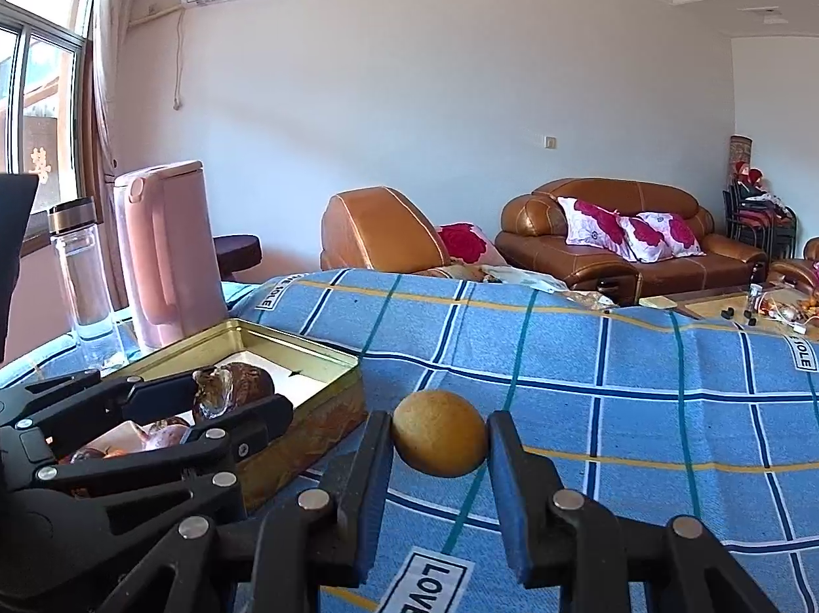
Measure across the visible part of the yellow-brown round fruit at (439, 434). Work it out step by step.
Physical span ≈ 2.5 cm
Edges: (439, 390), (439, 476)
Span in the image = 476 − 390 = 86 px
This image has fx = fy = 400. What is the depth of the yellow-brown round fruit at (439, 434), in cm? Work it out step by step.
Distance = focal length × physical span / span in the image = 400 × 2.5 / 86 = 11.6 cm
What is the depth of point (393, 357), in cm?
39.7
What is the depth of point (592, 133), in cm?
272.0
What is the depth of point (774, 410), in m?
0.26
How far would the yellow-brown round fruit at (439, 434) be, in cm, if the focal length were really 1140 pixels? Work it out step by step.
Distance = focal length × physical span / span in the image = 1140 × 2.5 / 86 = 33.1 cm
